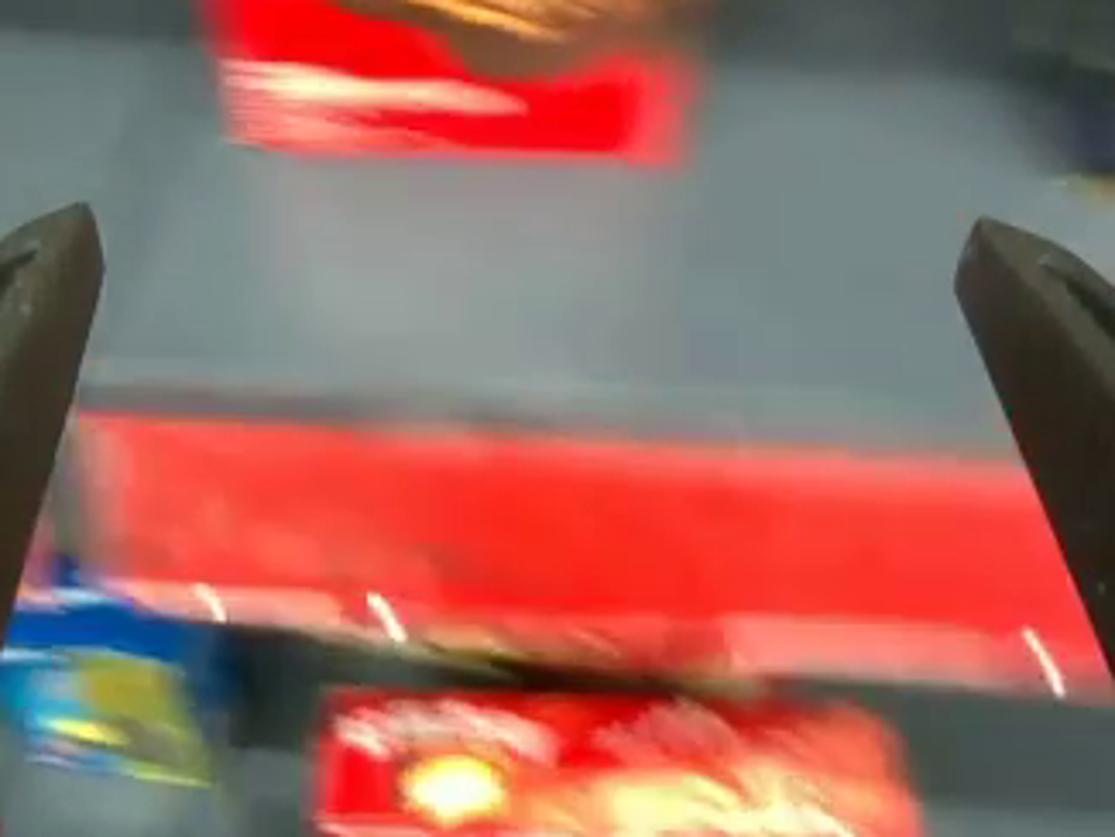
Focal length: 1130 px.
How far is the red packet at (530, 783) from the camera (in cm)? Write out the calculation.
True size ≈ 24.6 cm
Endpoints: (310, 783), (907, 783)
Size in pixels = 907 - 310 = 597 px
Distance = focal length · true size / size in pixels = 1130 · 24.6 / 597 = 46.6 cm
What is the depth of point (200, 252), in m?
0.252
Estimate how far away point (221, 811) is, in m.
0.558
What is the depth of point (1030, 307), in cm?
10.9
